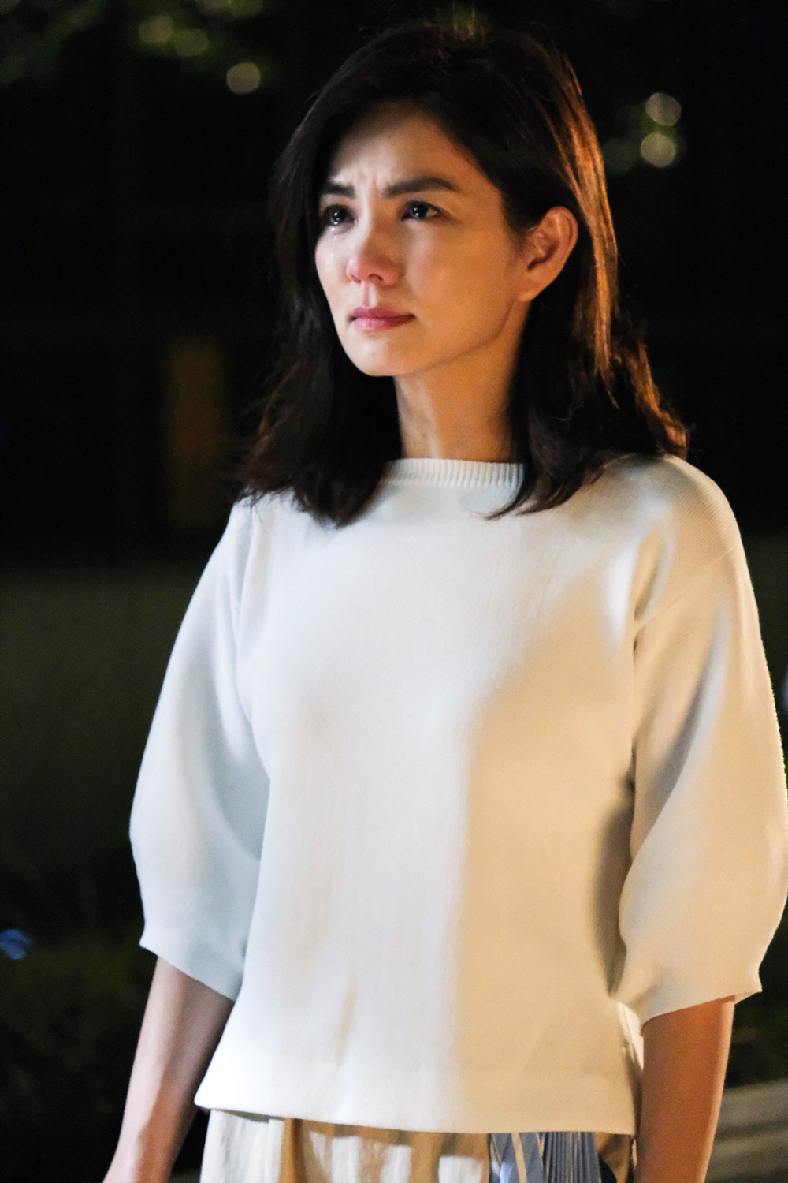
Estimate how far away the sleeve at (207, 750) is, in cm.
495.0
